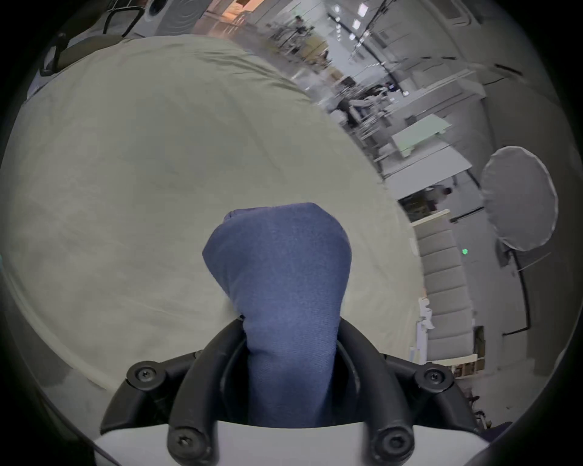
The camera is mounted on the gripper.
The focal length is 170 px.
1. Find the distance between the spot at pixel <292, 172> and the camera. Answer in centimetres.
35.6 centimetres
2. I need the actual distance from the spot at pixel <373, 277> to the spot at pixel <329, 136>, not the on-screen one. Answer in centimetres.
55.0 centimetres
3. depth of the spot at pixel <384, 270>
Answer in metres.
0.535 metres
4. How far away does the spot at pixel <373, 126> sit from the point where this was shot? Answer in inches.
140.0 inches
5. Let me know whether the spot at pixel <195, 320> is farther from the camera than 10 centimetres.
yes
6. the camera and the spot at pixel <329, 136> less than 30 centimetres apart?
no
